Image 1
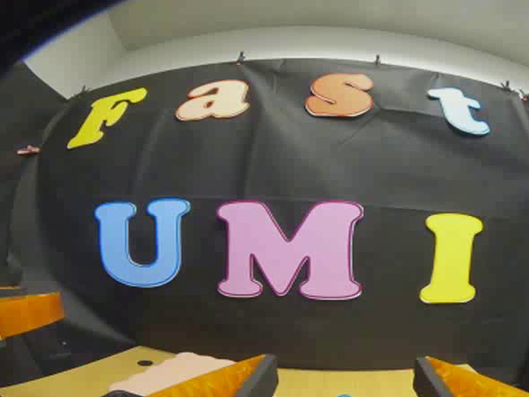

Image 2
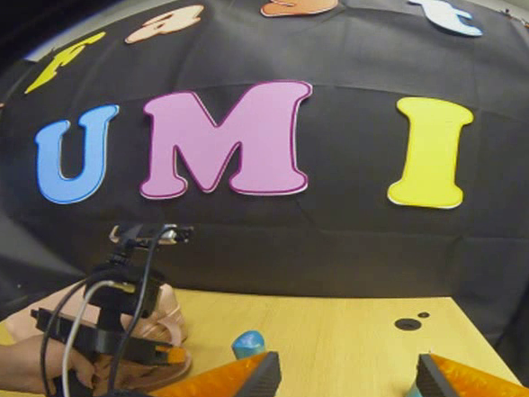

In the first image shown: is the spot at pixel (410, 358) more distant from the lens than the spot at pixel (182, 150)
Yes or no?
no
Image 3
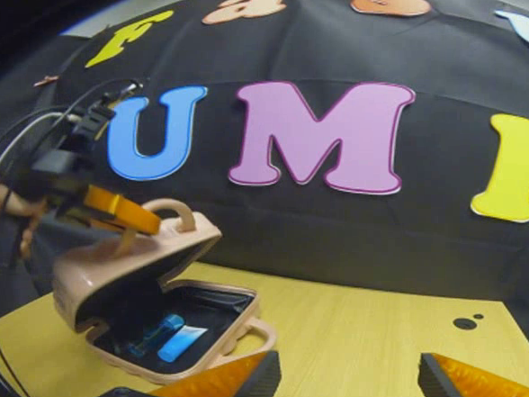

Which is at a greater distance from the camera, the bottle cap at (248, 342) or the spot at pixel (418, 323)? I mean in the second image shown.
the spot at pixel (418, 323)
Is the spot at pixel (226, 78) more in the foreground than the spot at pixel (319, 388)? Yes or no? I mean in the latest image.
no
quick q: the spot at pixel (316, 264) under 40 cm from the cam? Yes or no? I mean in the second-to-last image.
no
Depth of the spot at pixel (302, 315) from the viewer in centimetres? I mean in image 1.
59.8 cm
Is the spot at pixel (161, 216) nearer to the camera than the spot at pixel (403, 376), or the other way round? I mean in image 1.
the spot at pixel (403, 376)
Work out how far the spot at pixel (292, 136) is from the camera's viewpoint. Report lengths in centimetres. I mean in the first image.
68.3 cm
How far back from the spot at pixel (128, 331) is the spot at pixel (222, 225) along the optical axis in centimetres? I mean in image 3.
25.5 cm
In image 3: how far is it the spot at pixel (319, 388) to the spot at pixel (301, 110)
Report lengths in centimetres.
55.2 cm
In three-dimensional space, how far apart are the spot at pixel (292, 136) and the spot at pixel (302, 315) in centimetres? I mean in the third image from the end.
50.8 cm
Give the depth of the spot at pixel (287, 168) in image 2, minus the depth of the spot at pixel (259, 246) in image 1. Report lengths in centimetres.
-13.3 cm
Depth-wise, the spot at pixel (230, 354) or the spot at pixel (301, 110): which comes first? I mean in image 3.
the spot at pixel (230, 354)
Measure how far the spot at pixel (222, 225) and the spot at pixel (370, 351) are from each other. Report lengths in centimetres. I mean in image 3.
47.4 cm
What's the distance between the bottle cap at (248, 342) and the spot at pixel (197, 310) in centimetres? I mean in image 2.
34.2 cm
